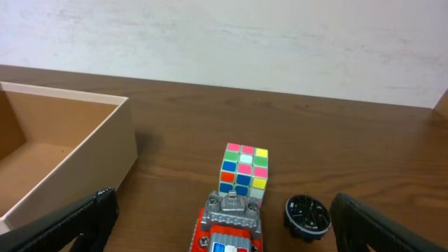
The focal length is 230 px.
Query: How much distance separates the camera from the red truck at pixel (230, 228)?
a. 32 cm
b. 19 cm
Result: b
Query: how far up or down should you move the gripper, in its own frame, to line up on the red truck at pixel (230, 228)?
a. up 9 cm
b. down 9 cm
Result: b
